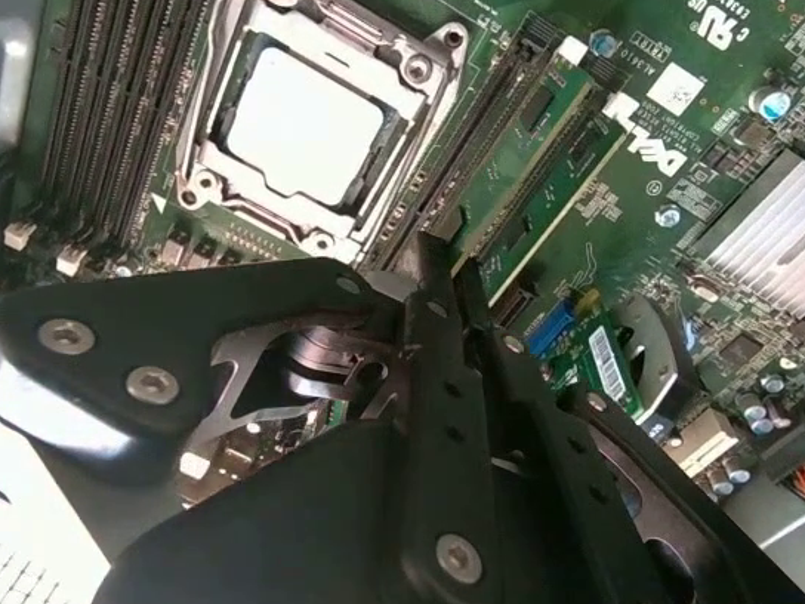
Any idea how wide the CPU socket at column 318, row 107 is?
I'd put it at 75 mm.

